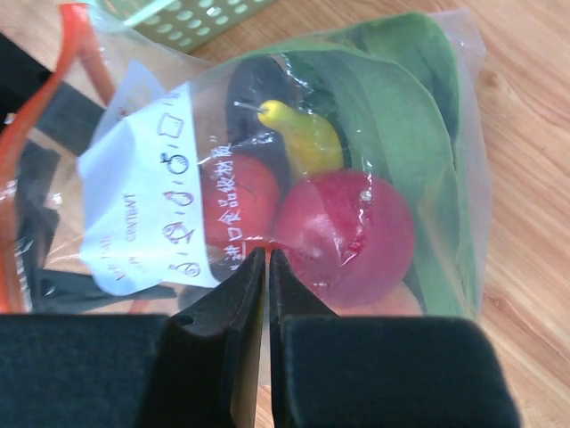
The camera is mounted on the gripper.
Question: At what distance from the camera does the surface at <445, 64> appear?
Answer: 184 millimetres

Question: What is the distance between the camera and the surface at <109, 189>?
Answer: 143 millimetres

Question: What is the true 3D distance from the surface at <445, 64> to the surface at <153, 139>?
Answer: 155 millimetres

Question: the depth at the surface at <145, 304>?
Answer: 161 millimetres

